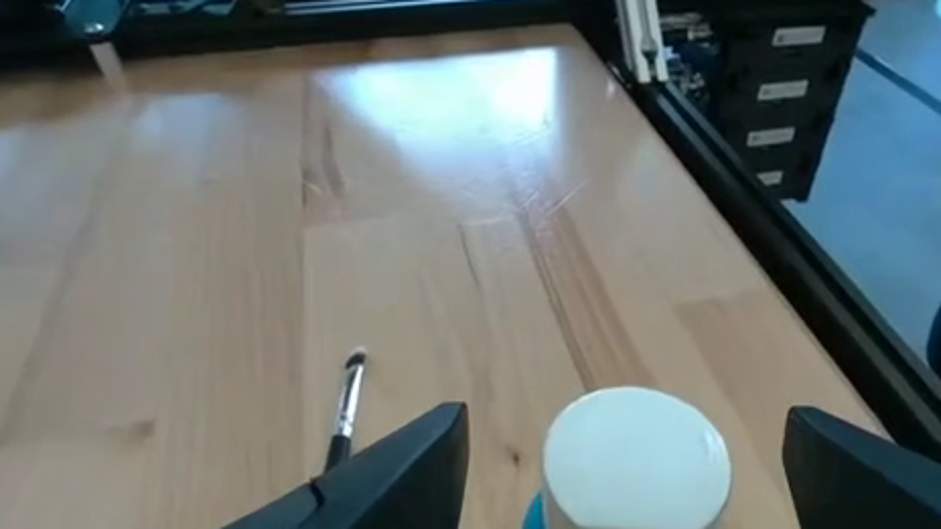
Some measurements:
What's the fingertip-to-target distance if the target is the white cap? Use cm. -> roughly 1.7 cm
